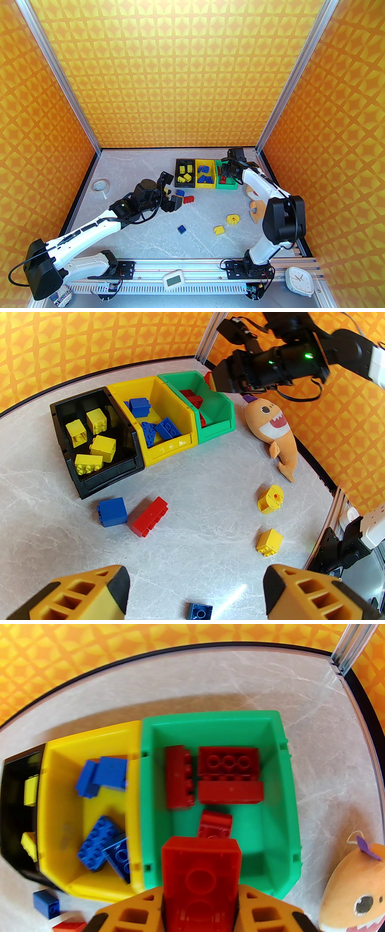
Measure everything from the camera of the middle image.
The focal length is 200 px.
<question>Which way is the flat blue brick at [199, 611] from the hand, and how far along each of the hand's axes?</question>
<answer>In the end effector's own frame, reaching the flat blue brick at [199, 611] takes a move of 2.0cm to the right, 20.9cm down and 6.4cm forward.</answer>
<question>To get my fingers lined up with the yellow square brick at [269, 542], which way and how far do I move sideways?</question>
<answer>The left/right displacement of the yellow square brick at [269, 542] relative to the tool tip is 15.1cm to the right.</answer>
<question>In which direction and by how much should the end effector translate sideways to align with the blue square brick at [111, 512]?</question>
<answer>Lining my fingers up with the blue square brick at [111, 512] takes a sideways move of 10.3cm to the left.</answer>
